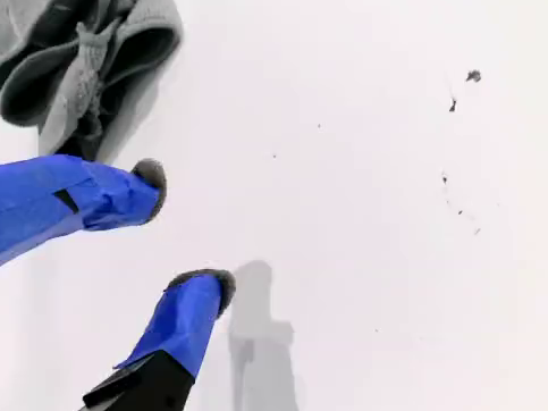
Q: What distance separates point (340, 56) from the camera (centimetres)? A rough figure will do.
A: roughly 16cm
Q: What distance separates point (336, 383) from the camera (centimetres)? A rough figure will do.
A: roughly 13cm
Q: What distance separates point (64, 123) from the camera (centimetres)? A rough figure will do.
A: roughly 22cm
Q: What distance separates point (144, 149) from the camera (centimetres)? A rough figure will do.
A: roughly 22cm
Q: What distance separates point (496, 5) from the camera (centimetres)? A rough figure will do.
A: roughly 13cm
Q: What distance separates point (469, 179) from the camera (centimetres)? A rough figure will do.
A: roughly 12cm
